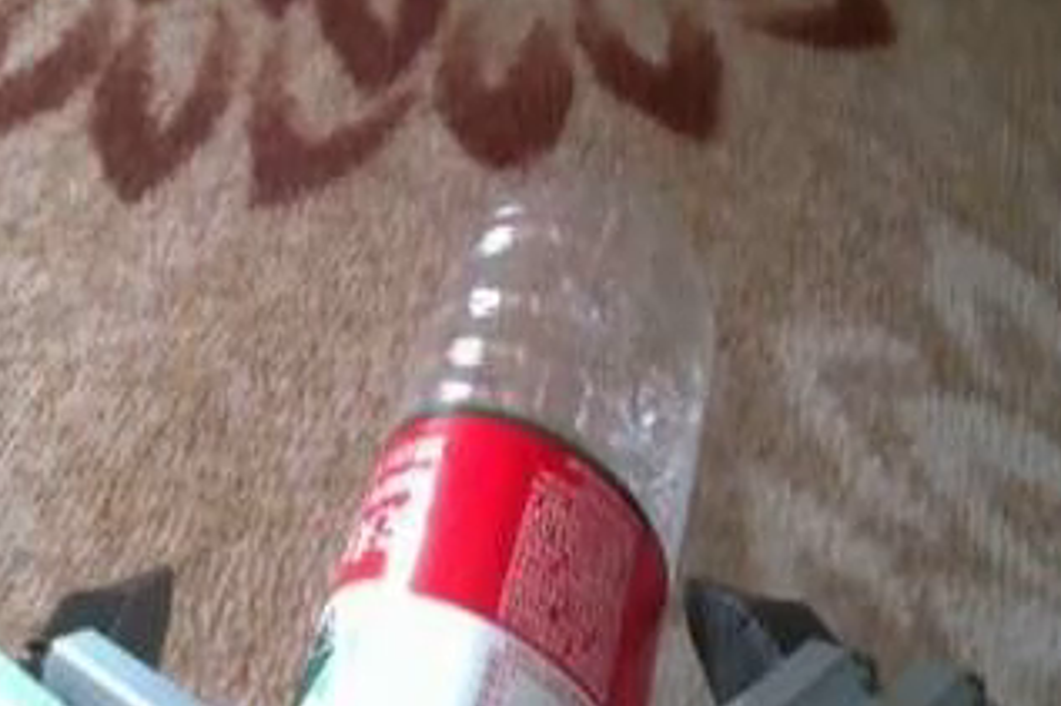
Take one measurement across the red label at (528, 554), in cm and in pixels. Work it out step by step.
Real size: about 3.2 cm
Opposite edges: (496, 623), (577, 454)
Apparent size = sqrt((577 - 496)^2 + (623 - 454)^2) = 187 px
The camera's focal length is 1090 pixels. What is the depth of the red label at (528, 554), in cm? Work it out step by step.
Distance from the camera = focal length * real size / apparent size = 1090 * 3.2 / 187 = 18.7 cm
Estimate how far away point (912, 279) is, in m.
0.309
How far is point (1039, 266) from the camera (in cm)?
31.2
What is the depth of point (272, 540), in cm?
26.7
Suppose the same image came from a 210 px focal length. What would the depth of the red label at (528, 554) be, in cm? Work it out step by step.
Distance from the camera = focal length * real size / apparent size = 210 * 3.2 / 187 = 3.6 cm
